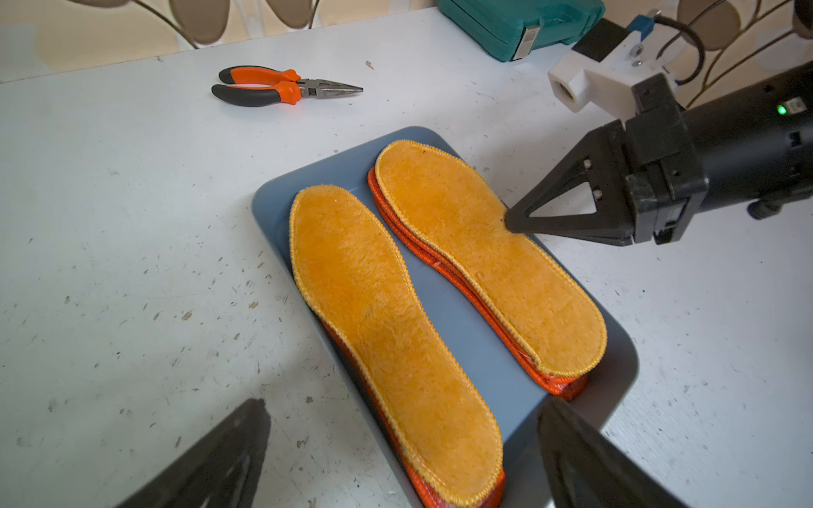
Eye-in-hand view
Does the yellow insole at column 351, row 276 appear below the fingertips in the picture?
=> no
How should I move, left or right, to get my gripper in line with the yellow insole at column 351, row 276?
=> left
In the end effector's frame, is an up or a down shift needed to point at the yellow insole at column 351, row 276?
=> down
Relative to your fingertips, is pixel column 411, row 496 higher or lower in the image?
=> lower
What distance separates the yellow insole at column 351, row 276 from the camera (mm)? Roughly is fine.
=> 211 mm
